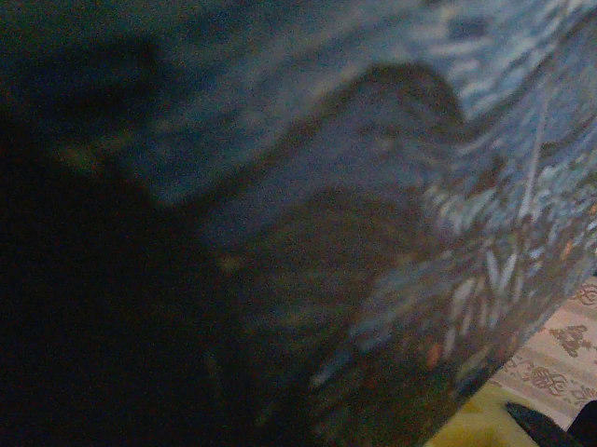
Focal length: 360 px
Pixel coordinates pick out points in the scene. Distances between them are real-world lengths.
line length the spot at pixel <558, 327> to the spot at pixel <543, 386> - 0.091 metres
the spot at pixel <558, 327> z distance from camera - 0.539 metres
the spot at pixel <543, 386> z-depth - 0.530 metres
straight-line distance the spot at pixel <556, 350> to the spot at pixel <580, 322> - 0.053 metres
the spot at pixel <580, 322> depth (from camera) - 0.525 metres
estimated 3D distance, the spot at pixel <503, 371> to the spot at pixel <519, 368> - 0.023 metres
lens-to-spot at pixel <556, 350> distance - 0.533 metres
